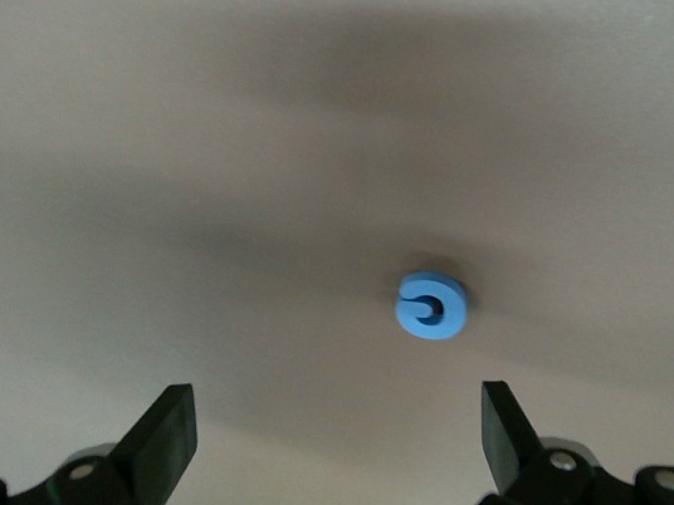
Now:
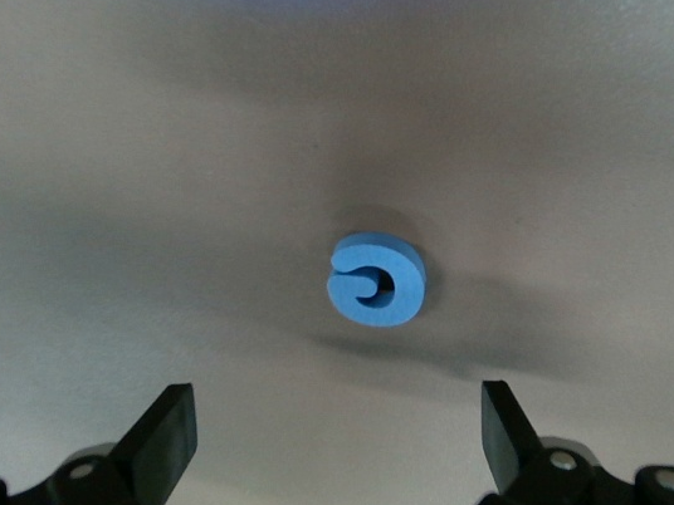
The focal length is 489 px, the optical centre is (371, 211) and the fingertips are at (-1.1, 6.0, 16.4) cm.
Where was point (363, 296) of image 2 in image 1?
[421, 317]
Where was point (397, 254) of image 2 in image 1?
[447, 287]
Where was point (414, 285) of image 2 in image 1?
[458, 310]
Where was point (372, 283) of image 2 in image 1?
[428, 307]
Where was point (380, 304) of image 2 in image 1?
[433, 323]
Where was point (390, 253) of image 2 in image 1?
[442, 286]
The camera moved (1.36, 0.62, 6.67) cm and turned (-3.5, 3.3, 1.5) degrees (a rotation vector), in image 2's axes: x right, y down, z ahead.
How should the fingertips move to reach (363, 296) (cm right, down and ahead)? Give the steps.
Match in image 1: (421, 317)
Lens distortion: small
Without the rotation = (421, 317) rotated by (3.5, -3.3, -1.5) degrees = (395, 285)
Shift in x = 395 − 363 = 32 px
Pixels from centre = 395 − 371 = 24 px
Depth = (focal length × move right − pixels from centre × move ahead) ÷ shift = (489 × 1.36 − 24 × 6.67) ÷ 32 = (665.04 − 160.08) ÷ 32 = 504.96 ÷ 32 = 15.8 cm
Right of the camera = (x − centre x) × depth ÷ focal length = (363 − 371) × 15.8 ÷ 489 = -0.3 cm
Down from the camera = (y − centre y) × depth ÷ focal length = (296 − 211) × 15.8 ÷ 489 = 2.7 cm
Offset = (right, down, depth) − fingertips = (-0.3, 2.7, 15.8) − (-1.1, 6.0, 16.4) = (0.8, -3.3, -0.6) cm
Between the fingers? no
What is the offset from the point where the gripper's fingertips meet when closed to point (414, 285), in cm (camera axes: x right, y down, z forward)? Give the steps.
Match in image 1: (458, 310)
Lens distortion: small
Without the rotation = (458, 310) rotated by (3.5, -3.3, -1.5) degrees = (431, 277)
Shift in x = 431 − 414 = 17 px
Pixels from centre = 431 − 371 = 60 px
Depth = (focal length × move right − pixels from centre × move ahead) ÷ shift = (489 × 1.36 − 60 × 6.67) ÷ 17 = (665.04 − 400.2) ÷ 17 = 264.84 ÷ 17 = 15.6 cm
Right of the camera = (x − centre x) × depth ÷ focal length = (414 − 371) × 15.6 ÷ 489 = 1.4 cm
Down from the camera = (y − centre y) × depth ÷ focal length = (285 − 211) × 15.6 ÷ 489 = 2.4 cm
Offset = (right, down, depth) − fingertips = (1.4, 2.4, 15.6) − (-1.1, 6.0, 16.4) = (2.5, -3.6, -0.8) cm
Between the fingers? no
